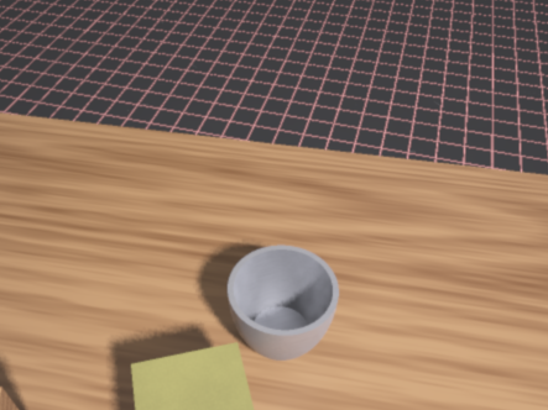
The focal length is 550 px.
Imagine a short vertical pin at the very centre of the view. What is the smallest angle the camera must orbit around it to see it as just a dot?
45°
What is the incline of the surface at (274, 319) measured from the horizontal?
0°
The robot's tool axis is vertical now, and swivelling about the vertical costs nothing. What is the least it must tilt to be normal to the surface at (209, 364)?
0°
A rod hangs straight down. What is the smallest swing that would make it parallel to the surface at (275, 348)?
9°
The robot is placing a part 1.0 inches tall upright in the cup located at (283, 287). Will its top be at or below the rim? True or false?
True
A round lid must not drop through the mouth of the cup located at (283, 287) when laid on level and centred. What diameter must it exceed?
1.8 inches
